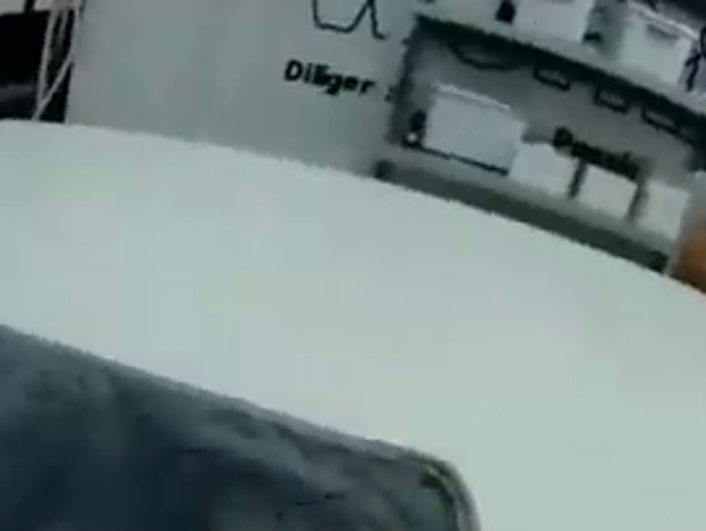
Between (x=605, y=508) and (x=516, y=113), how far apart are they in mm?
2070

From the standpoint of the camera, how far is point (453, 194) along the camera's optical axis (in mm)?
2472

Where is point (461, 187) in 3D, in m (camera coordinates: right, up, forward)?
(0.484, 0.364, 2.461)

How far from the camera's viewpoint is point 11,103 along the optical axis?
2.385 m

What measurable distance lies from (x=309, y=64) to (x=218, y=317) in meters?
2.447

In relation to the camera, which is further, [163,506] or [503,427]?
[503,427]

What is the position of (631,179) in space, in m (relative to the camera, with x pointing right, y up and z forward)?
(1.315, 0.465, 2.403)

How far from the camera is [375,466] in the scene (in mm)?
223

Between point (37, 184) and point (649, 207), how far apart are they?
7.255 ft

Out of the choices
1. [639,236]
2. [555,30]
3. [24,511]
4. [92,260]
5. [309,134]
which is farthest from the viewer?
[309,134]

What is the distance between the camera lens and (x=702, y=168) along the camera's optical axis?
90.88 inches

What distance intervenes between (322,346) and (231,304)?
2.84 inches

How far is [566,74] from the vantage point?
235.3cm

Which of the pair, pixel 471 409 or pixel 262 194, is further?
pixel 262 194

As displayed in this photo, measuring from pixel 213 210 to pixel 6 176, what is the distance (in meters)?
0.281

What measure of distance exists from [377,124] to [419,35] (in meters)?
0.479

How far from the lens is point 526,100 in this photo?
2.424 m

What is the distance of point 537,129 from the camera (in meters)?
2.449

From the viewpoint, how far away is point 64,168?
637 mm

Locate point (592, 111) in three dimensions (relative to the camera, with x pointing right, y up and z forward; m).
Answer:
(1.101, 0.768, 2.371)

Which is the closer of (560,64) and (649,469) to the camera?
(649,469)

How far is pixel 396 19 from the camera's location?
243.1 cm

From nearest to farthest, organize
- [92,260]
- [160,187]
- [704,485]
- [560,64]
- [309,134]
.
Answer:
1. [704,485]
2. [92,260]
3. [160,187]
4. [560,64]
5. [309,134]
